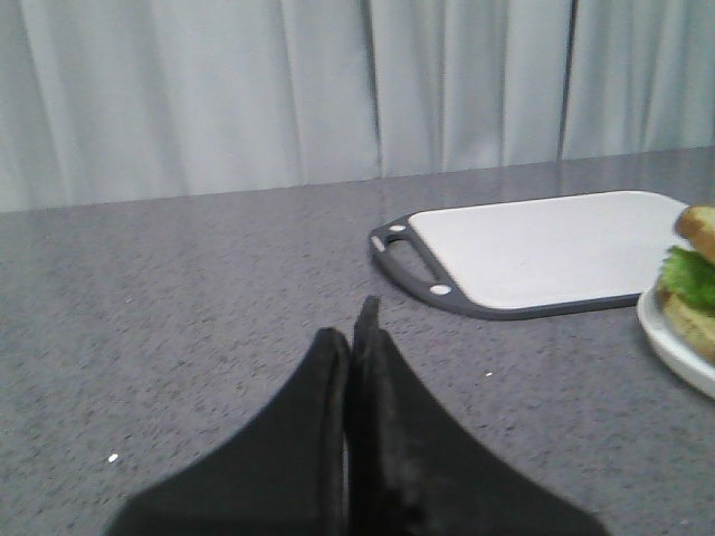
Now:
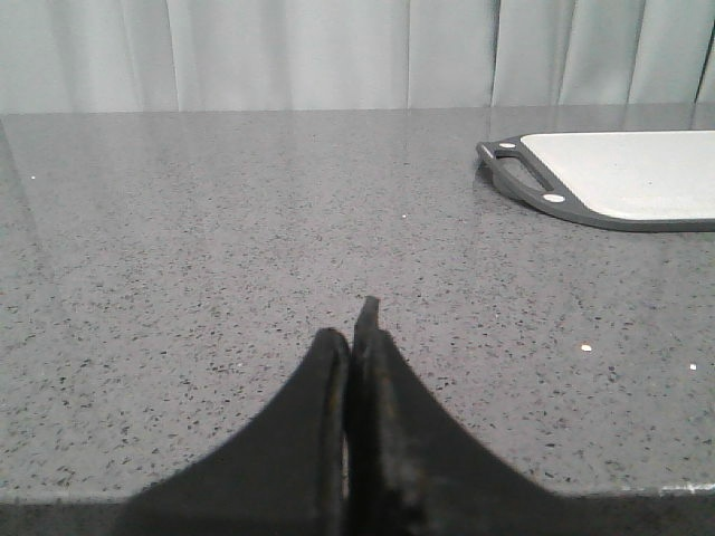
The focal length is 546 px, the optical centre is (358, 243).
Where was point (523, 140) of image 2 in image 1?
[411, 220]
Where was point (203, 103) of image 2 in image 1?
[94, 195]
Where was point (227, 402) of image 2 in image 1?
out of view
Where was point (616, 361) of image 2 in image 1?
hidden
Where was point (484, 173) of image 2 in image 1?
[378, 264]
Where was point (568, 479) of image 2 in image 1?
out of view
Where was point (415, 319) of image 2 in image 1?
hidden
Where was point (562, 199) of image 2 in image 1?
[448, 290]
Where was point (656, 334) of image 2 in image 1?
[533, 437]
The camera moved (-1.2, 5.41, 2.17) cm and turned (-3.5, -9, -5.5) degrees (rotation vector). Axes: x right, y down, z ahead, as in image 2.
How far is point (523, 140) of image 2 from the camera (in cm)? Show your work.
Same point in image 1: (411, 220)
Lens distortion: small
Without the rotation = (411, 220) rotated by (3.5, 9, 5.5) degrees = (504, 195)
Parallax in y = 195 - 140 = 55 px
Pixels from centre = 195 - 243 = -48 px
Depth = (focal length * move down - pixels from centre * move ahead) / parallax = (546 * 5.41 - (-48) * 2.17) / 55 = (2953.86 - (-104.16)) / 55 = 3058.02 / 55 = 55.6 cm
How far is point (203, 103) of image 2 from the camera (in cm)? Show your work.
Same point in image 1: (94, 195)
Lens distortion: small
Without the rotation = (94, 195) rotated by (3.5, 9, 5.5) degrees = (198, 145)
Parallax in y = 145 - 103 = 42 px
Pixels from centre = 145 - 243 = -98 px
Depth = (focal length * move down - pixels from centre * move ahead) / parallax = (546 * 5.41 - (-98) * 2.17) / 42 = (2953.86 - (-212.66)) / 42 = 3166.52 / 42 = 75.4 cm
